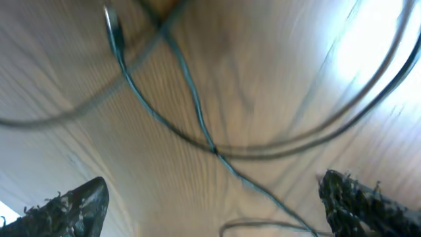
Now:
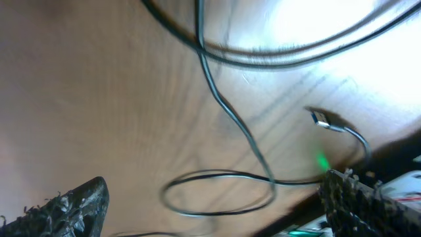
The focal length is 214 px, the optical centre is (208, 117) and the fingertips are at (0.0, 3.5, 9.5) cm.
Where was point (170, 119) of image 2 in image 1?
[209, 185]
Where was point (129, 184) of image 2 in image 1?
[195, 225]
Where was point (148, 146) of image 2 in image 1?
[201, 201]
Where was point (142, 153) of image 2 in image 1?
[198, 205]
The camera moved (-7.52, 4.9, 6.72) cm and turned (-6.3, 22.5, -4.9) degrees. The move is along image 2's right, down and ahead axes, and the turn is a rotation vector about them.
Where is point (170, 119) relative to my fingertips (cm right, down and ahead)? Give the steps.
Same point in image 1: (209, 185)
Lens distortion: small
Without the rotation = (209, 185) rotated by (6.3, -22.5, 4.9) degrees = (116, 160)
Disparity in x = 116 - 170 = -54 px
Pixels from centre = 116 - 208 = -92 px
Depth = (focal length · move right - pixels from centre · move ahead) / disparity = (214 · (-7.52) - (-92) · 6.72) / (-54) = (-1609.28 - (-618.24)) / (-54) = -991.04 / (-54) = 18.4 cm
Right of the camera = (x - centre x) · depth / focal length = (170 - 208) · 18.4 / 214 = -3.3 cm
Down from the camera = (y - centre y) · depth / focal length = (119 - 117) · 18.4 / 214 = 0.2 cm
Offset = (right, down, depth) - fingertips = (-3.3, 0.2, 18.4) - (0.0, 3.5, 9.5) = (-3.3, -3.3, 8.9) cm
Between the fingers? no
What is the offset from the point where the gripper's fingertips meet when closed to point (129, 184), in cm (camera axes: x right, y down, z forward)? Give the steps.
Same point in image 1: (195, 225)
Lens distortion: small
Without the rotation = (195, 225) rotated by (6.3, -22.5, 4.9) degrees = (98, 202)
Disparity in x = 98 - 129 = -31 px
Pixels from centre = 98 - 208 = -110 px
Depth = (focal length · move right - pixels from centre · move ahead) / disparity = (214 · (-7.52) - (-110) · 6.72) / (-31) = (-1609.28 - (-739.2)) / (-31) = -870.08 / (-31) = 28.1 cm
Right of the camera ≈ -10.5 cm
Down from the camera ≈ 8.9 cm
Offset = (right, down, depth) - fingertips = (-10.5, 8.9, 28.1) - (0.0, 3.5, 9.5) = (-10.5, 5.4, 18.6) cm
Between the fingers? no
